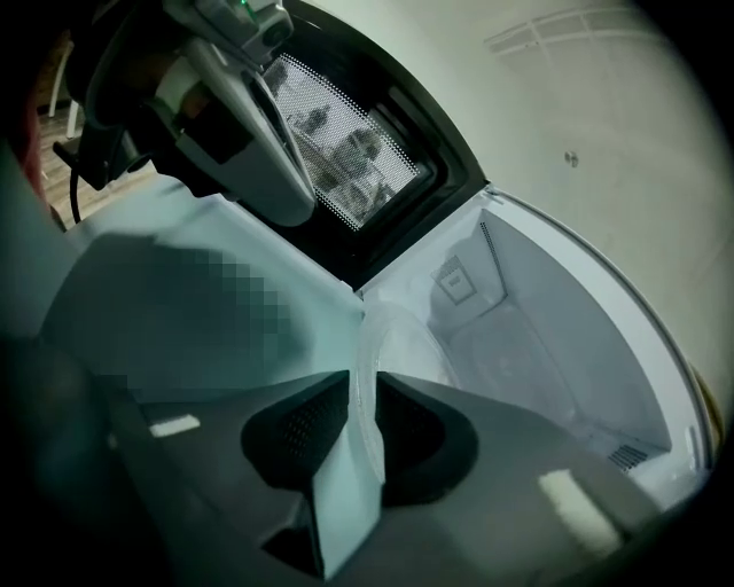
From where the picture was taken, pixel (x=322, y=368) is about 0.163 m away.
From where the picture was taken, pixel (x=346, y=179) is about 0.185 m away.
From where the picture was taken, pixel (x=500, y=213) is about 0.156 m away.
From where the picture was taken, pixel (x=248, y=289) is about 0.147 m away.
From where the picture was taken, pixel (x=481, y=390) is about 0.289 m away.
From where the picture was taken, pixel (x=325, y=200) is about 0.197 m away.
